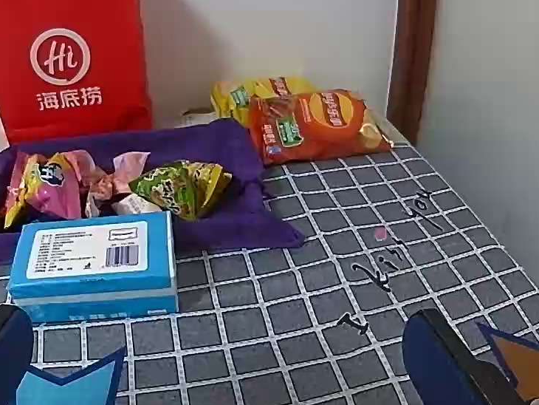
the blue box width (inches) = 3.8
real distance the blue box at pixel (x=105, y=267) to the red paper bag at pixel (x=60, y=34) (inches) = 13.1
